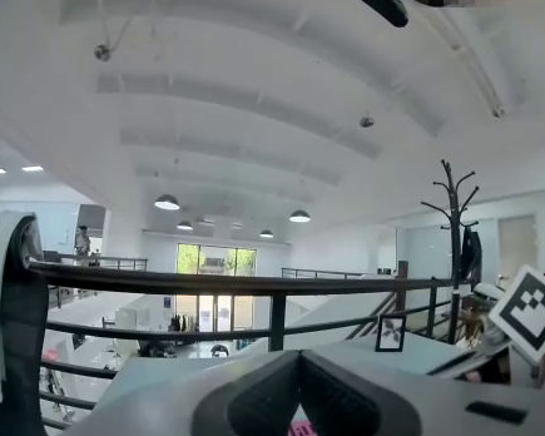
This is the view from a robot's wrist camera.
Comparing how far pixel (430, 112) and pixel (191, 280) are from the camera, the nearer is pixel (191, 280).
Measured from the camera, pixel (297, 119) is 3.6 metres away.
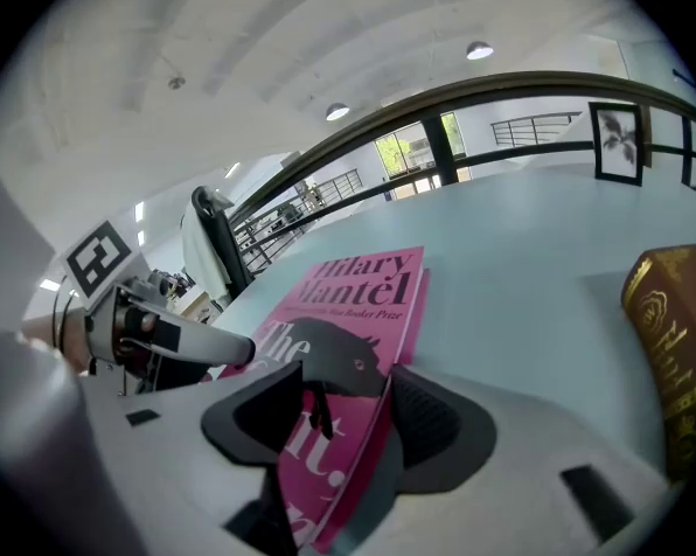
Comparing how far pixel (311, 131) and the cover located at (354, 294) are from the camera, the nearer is the cover located at (354, 294).
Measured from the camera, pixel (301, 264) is 0.4 metres away.
